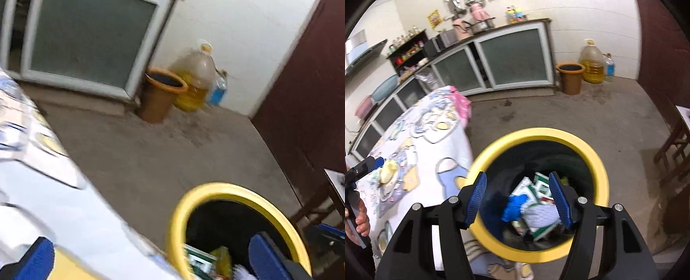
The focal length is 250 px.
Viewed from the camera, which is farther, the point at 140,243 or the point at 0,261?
the point at 140,243

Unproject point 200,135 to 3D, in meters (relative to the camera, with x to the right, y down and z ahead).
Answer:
(0.182, -0.028, 1.582)

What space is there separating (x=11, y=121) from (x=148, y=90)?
1109 mm

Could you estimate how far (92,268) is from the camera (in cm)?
18.1

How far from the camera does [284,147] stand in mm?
1761

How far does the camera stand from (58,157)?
0.28 m

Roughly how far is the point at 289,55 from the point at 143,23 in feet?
4.59

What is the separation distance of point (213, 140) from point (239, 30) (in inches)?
35.11

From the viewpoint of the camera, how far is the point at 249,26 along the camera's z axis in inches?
67.07

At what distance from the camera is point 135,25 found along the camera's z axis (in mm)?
1065

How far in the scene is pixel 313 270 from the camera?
103.1 cm

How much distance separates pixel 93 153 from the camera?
1.07 meters

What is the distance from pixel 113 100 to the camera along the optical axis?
4.300 ft

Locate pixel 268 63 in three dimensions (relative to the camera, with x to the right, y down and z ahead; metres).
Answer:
(0.818, -0.669, 1.920)

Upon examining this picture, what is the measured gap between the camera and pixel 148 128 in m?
1.41

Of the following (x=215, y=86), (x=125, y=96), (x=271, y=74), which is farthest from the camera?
(x=271, y=74)

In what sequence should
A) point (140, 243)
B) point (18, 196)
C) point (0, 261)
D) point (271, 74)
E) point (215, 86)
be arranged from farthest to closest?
point (271, 74), point (215, 86), point (140, 243), point (18, 196), point (0, 261)

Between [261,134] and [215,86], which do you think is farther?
[261,134]

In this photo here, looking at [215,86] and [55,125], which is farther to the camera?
[215,86]

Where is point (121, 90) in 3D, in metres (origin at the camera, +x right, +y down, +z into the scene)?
(-0.266, -0.266, 1.273)

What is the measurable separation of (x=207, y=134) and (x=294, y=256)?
127.6 cm

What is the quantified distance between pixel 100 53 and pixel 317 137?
1448 millimetres

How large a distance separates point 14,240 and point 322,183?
1646mm
